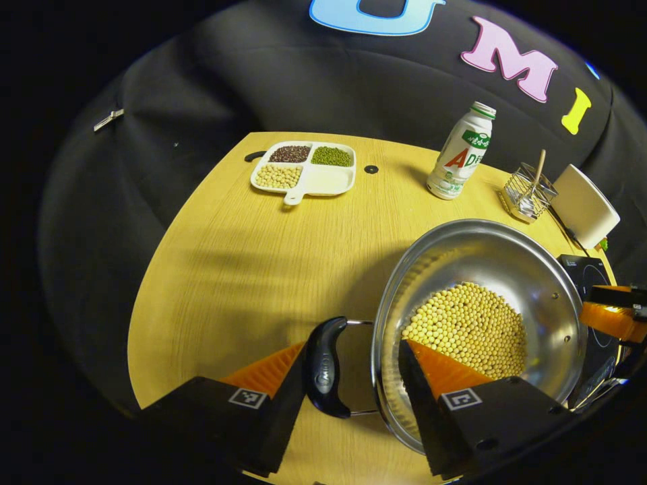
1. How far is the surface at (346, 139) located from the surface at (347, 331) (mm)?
456mm
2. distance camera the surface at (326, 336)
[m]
0.121m
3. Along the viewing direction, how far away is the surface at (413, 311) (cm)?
19.4cm
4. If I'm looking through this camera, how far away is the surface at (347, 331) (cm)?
18.6cm
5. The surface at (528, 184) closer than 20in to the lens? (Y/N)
Y
